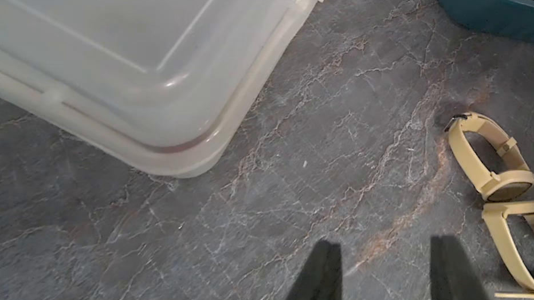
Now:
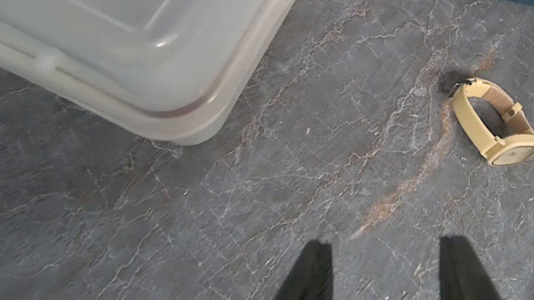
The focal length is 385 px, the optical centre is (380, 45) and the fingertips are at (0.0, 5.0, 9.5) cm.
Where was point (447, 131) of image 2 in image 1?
[443, 165]
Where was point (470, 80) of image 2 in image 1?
[465, 114]
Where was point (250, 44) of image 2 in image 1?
[252, 80]
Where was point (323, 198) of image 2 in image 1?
[318, 233]
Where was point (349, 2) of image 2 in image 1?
[348, 35]
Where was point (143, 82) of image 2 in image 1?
[149, 119]
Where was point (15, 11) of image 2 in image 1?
[31, 50]
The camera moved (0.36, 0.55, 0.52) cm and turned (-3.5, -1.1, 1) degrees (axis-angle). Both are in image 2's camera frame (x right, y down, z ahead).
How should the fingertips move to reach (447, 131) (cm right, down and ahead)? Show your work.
In image 1: (443, 165)
Lens distortion: small
With the camera's turn undone = (443, 165) rotated by (3.5, 1.1, -1) degrees = (451, 139)
Parallax in y = 139 - 131 = 8 px, too small to triangulate
Depth by eye ≈ 27.5 cm
Right of the camera ≈ 4.8 cm
Down from the camera ≈ 5.8 cm
From the fingertips = (right, down, depth) - fingertips = (4.8, 5.8, 27.5) - (0.0, 5.0, 9.5) = (4.8, 0.8, 18.0) cm
Is that point where the fingertips would close? no
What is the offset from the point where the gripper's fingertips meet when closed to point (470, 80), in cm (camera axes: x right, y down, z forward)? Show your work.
In image 1: (465, 114)
Lens distortion: small
With the camera's turn undone = (465, 114) rotated by (3.5, 1.1, -1) degrees = (473, 89)
Parallax in y = 89 - 80 = 9 px, too small to triangulate
Depth by eye ≈ 27.7 cm
Right of the camera ≈ 6.5 cm
Down from the camera ≈ 2.3 cm
From the fingertips = (right, down, depth) - fingertips = (6.5, 2.3, 27.7) - (0.0, 5.0, 9.5) = (6.5, -2.7, 18.2) cm
Is that point where the fingertips would close? no
